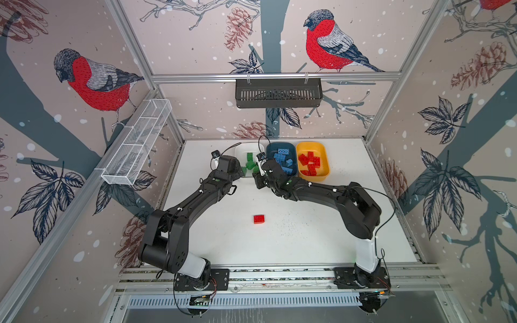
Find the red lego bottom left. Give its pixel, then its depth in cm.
(258, 219), 89.3 cm
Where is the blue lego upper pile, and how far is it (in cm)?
(286, 151), 115.2 cm
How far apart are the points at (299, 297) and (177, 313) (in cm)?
43.2
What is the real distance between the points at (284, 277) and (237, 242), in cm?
23.2
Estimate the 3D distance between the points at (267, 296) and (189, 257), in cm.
36.0
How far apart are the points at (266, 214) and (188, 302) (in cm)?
43.7
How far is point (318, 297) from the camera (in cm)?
71.3
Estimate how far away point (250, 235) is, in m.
0.859
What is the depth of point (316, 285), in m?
0.735
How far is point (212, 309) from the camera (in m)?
0.703
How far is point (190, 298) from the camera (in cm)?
71.6
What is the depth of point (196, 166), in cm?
111.4
